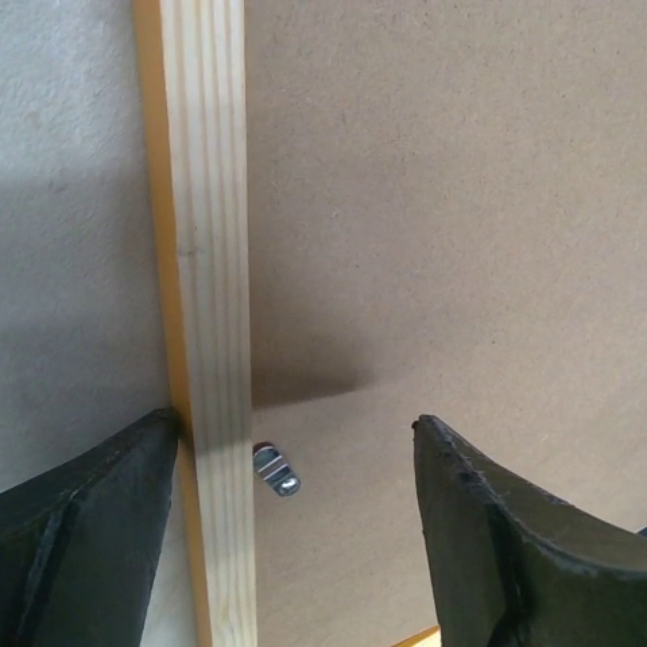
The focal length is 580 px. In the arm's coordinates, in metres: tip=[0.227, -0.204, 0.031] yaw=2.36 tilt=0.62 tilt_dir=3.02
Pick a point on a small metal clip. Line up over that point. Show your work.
Small metal clip: at (272, 465)
Spot straight below the gripper: (278, 403)
Gap right in the image: about -0.002 m
Gap up in the image: about -0.020 m
Image right, in the arm's axes = (cos(yaw), sin(yaw)) = (cos(2.36), sin(2.36)) = (-0.710, 0.704)
Image up, in the arm's axes = (-sin(yaw), cos(yaw)) = (-0.704, -0.710)
Move = gap right * image right + gap up * image up = -0.002 * (-0.710, 0.704) + (-0.020) * (-0.704, -0.710) = (0.015, 0.013) m
Goal = tip + move = (0.227, -0.204) + (0.015, 0.013) = (0.242, -0.191) m
Length of the move = sqrt(0.015^2 + 0.013^2) = 0.01985 m
Already lined up (within 0.02 m)? 0.01985 < 0.02, so yes
